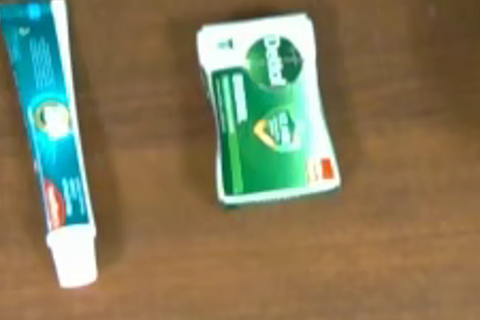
Input: Tell me how long the green-and-white Dettol pack at [259, 54] is, end to end. Give it in centimeters.
Output: Measured end to end, the green-and-white Dettol pack at [259, 54] is approximately 8.8 centimeters.
Input: gripper aperture needed for the green-and-white Dettol pack at [259, 54] (centimeters)?
Output: The green-and-white Dettol pack at [259, 54] is approximately 4.9 centimeters in width.
Input: Give the depth of the green-and-white Dettol pack at [259, 54] relative to the camera. Give it in centimeters.
Output: Looking through the camera, the green-and-white Dettol pack at [259, 54] is about 32.7 centimeters away.
